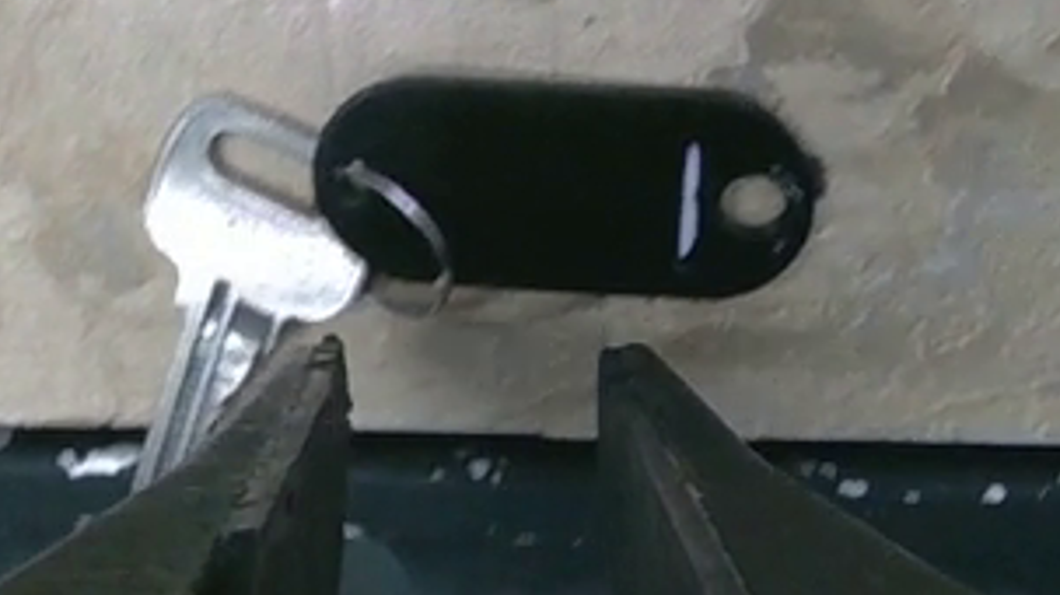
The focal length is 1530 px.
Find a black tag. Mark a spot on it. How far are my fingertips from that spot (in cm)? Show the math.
Where the fingertips would meet: pixel (473, 388), depth ≈ 14.8 cm
Black tag: pixel (582, 187), depth ≈ 14.7 cm
Forward = object depth − fingertip depth = 14.7 − 14.8 = -0.1 cm
Right of the fingertips ≈ 1.1 cm
Down from the fingertips ≈ -2.0 cm
Total distance = √(forward² + right² + down²) = √((-0.1)² + 1.1² + (-2.0)²) = 2.3 cm
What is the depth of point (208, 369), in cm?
16.8
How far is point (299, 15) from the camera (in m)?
0.15
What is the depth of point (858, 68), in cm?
14.0
